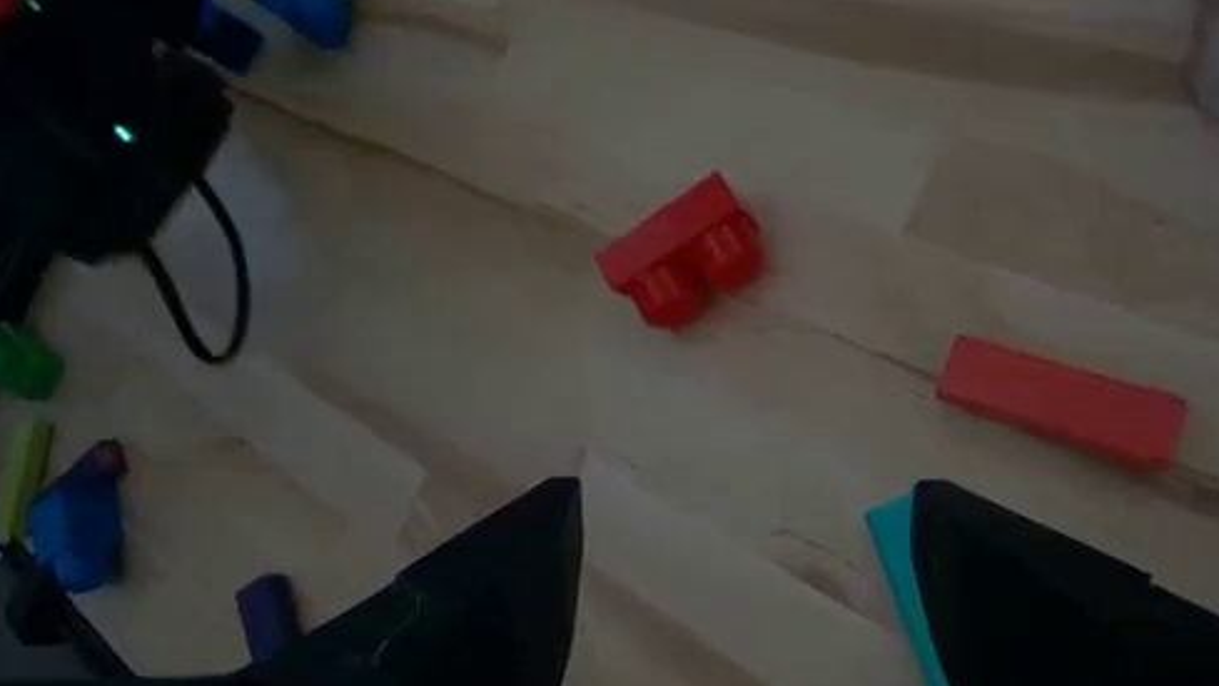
1. Which way would a fan aimed from the red brick seen at <684, 248> at the red bar push the air, left or right as seen by the camera? Answer in JSON.
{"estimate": "right"}
2. If each object's y is its pixel distance from the top edge of the image, which is farther from zero, the red brick seen at <684, 248> or the red bar? Answer in JSON.
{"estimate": "the red bar"}
3. Tap the red bar on its left side, camera view. Does the red bar end up farther or closer, relative to the red brick seen at <684, 248>? Answer in JSON.
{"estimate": "farther"}
4. In top-left-origin pixel coordinates, would checking whether the y of the red brick seen at <684, 248> is below the y of the red bar numerically return true? Answer in JSON.
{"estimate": "yes"}
